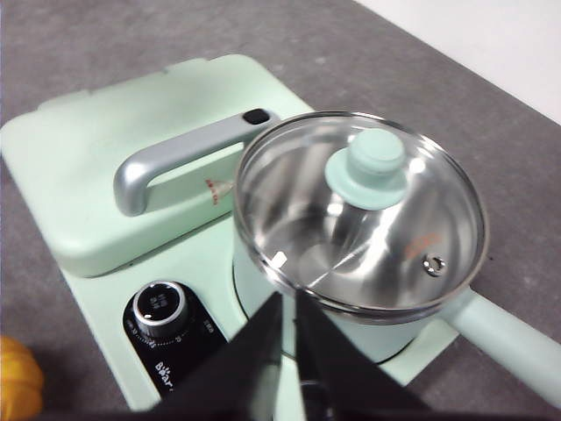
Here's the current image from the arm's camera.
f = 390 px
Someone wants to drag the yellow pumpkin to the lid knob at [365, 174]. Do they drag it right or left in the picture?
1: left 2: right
2

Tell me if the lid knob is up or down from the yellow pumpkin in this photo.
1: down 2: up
2

